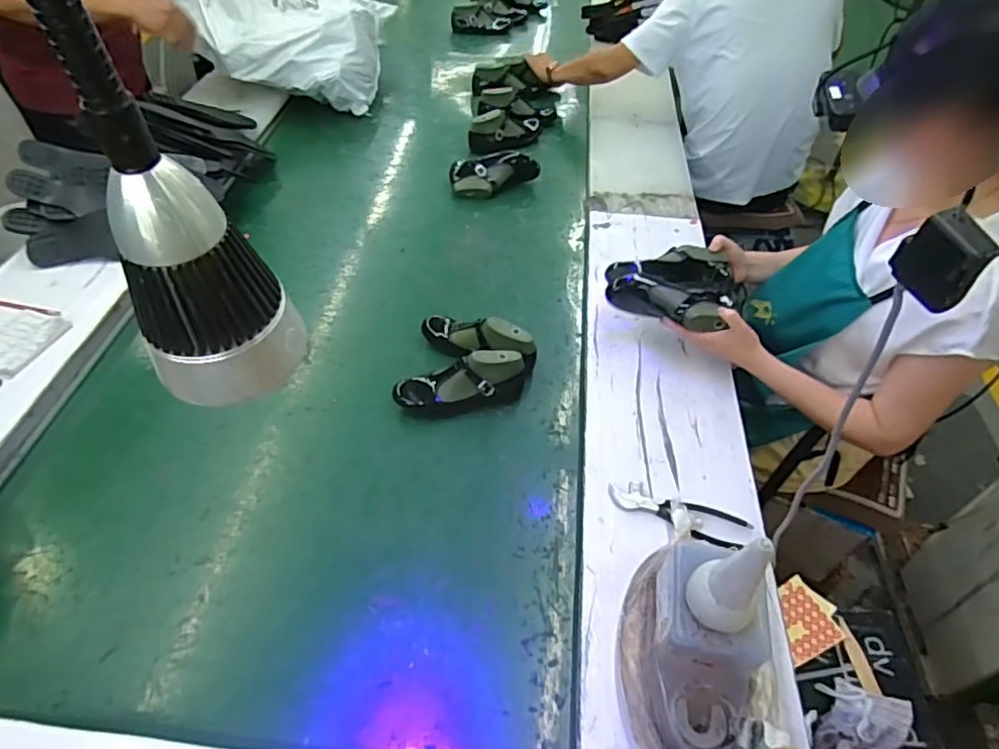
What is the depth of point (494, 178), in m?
1.462
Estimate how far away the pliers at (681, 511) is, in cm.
83.7
